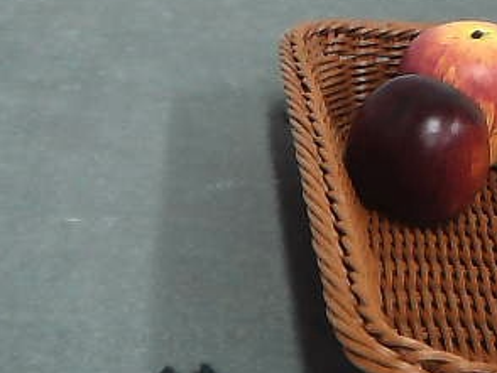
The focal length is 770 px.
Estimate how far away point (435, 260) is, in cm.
33.5
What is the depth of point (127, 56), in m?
0.539
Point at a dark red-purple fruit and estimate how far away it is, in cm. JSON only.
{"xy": [418, 154], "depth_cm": 32.8}
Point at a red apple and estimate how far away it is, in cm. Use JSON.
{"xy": [477, 56], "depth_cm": 36.6}
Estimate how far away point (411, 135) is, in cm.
32.9
